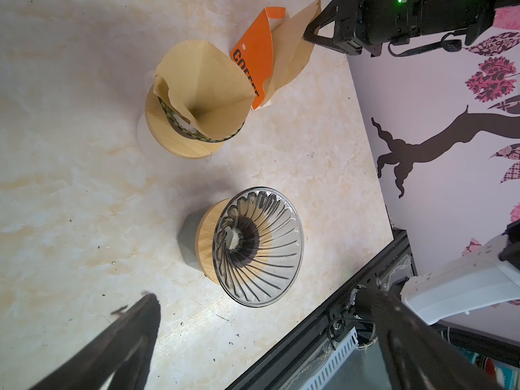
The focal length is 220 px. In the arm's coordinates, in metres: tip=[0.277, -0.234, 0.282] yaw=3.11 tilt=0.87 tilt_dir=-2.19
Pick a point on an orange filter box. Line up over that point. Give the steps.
Orange filter box: at (254, 56)
Spot straight below the gripper: (157, 258)
Offset right in the picture: about 0.120 m
Offset up in the picture: about 0.321 m
Picture right, in the arm's axes = (cos(yaw), sin(yaw)) = (cos(3.11), sin(3.11)) = (-1.000, 0.032)
Picture up, in the arm's axes = (-sin(yaw), cos(yaw)) = (-0.032, -1.000)
Move = offset right * picture right + offset up * picture up = 0.120 * (-1.000, 0.032) + 0.321 * (-0.032, -1.000) = (-0.130, -0.317) m
New position = tip + move = (0.277, -0.234) + (-0.130, -0.317) = (0.147, -0.551) m
Distance to move = sqrt((-0.130)^2 + (-0.317)^2) = 0.343 m
Already lined up (within 0.02 m)? 0.343 >= 0.02, so no
